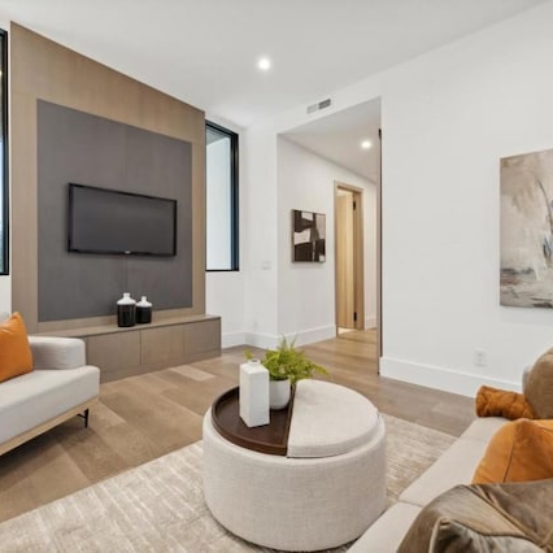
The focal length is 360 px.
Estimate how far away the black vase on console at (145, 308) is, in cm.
392.0
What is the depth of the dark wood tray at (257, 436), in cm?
154.8
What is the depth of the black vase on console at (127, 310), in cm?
375.8
